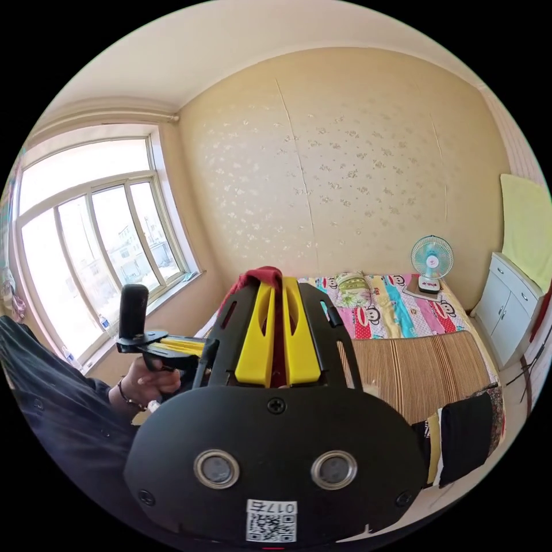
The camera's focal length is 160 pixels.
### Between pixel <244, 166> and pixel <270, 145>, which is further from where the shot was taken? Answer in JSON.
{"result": "pixel <244, 166>"}

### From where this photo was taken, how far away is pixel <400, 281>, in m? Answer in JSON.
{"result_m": 1.40}

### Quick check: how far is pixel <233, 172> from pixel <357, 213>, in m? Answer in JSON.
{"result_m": 1.44}

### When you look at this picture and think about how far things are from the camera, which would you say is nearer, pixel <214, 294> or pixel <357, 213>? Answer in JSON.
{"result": "pixel <357, 213>"}

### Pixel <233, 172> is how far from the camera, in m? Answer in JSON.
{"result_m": 1.60}

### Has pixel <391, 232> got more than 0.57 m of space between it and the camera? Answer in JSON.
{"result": true}

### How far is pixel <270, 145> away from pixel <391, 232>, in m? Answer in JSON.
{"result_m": 1.54}

